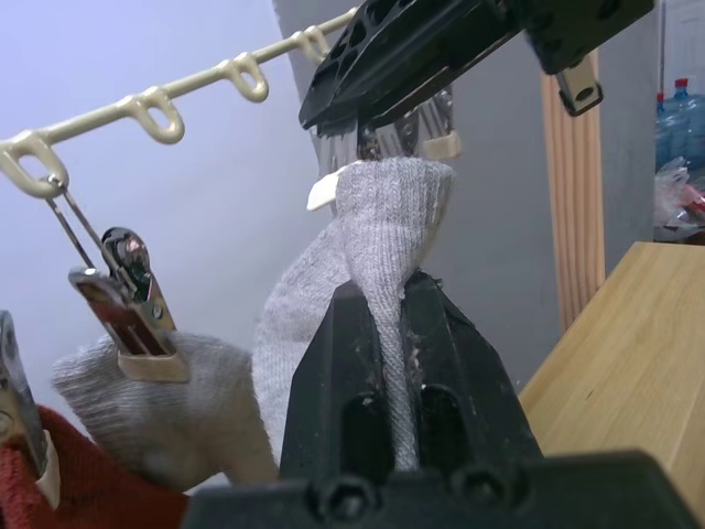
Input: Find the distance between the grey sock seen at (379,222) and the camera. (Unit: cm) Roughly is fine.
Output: about 9 cm
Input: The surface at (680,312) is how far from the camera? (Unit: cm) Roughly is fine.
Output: about 38 cm
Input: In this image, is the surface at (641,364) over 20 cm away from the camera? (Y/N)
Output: Y
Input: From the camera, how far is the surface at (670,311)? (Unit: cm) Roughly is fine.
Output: about 39 cm
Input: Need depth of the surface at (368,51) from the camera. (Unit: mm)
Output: about 127 mm
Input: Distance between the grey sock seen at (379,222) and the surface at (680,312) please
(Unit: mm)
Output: about 408 mm
